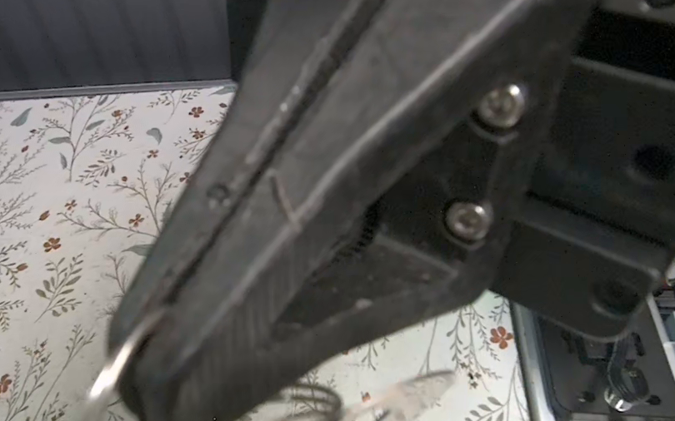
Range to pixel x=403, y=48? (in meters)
About 0.076 meters from the camera.
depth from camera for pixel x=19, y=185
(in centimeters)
53.2 centimeters from the camera.
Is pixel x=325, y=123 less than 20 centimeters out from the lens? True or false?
true
